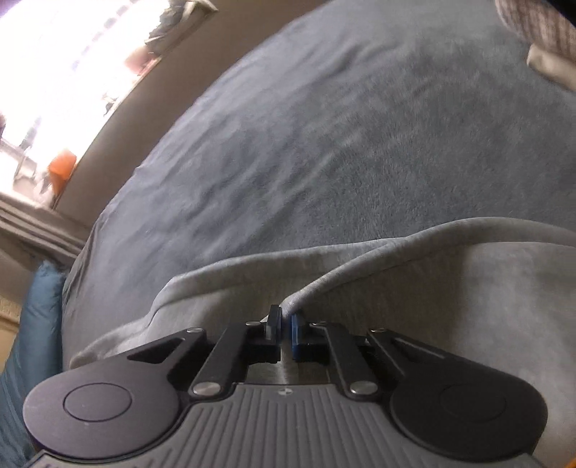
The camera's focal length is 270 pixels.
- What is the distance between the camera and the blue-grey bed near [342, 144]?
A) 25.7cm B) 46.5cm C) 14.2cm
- A
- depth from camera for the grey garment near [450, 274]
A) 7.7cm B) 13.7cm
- B
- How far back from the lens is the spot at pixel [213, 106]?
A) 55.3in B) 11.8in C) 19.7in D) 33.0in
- C
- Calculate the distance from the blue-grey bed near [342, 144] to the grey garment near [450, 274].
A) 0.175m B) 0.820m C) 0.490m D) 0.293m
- A
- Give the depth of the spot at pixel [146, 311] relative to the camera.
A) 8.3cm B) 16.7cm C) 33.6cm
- C
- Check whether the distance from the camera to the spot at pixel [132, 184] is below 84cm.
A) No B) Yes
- B
